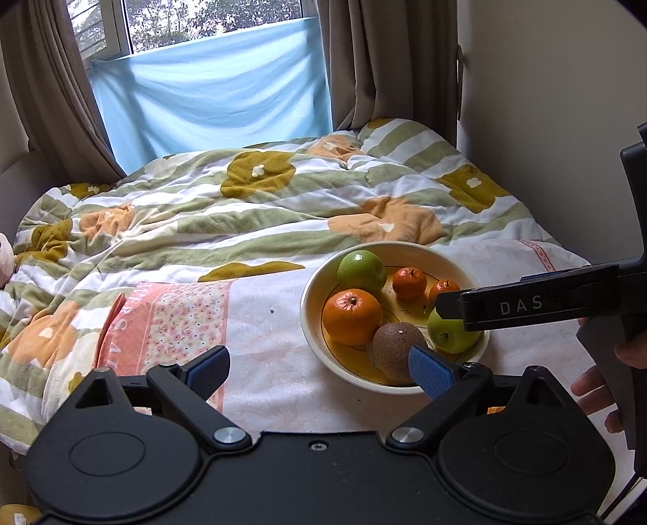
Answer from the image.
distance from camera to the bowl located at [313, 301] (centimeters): 32.6
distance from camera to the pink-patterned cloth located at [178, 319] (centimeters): 35.4
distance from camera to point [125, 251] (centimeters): 77.1
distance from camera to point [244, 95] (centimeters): 123.2
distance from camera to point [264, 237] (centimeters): 73.4
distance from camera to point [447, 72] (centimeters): 104.7
